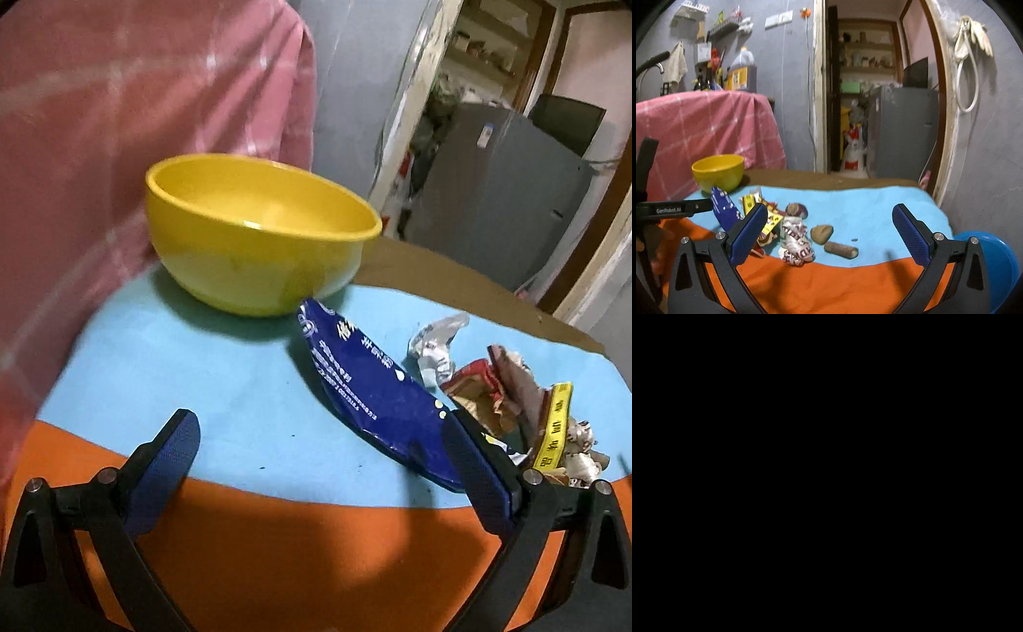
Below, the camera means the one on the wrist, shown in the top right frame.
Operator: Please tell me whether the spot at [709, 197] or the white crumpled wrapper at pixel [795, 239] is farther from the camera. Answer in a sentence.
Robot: Comparing the spot at [709, 197] with the white crumpled wrapper at pixel [795, 239], the object at greater depth is the spot at [709, 197].
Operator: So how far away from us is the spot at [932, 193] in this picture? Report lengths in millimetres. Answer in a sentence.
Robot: The distance from the camera to the spot at [932, 193] is 745 millimetres.
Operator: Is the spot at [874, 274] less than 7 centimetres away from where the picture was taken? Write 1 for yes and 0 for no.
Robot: 0
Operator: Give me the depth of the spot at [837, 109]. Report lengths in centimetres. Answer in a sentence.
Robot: The spot at [837, 109] has a depth from the camera of 146.9 centimetres.
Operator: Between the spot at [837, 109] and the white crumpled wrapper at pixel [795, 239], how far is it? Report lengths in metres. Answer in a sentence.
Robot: distance from the white crumpled wrapper at pixel [795, 239] to the spot at [837, 109] is roughly 1.467 metres
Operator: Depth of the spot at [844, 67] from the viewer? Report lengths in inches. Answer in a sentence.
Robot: The spot at [844, 67] lies at roughly 65.4 inches from the camera.
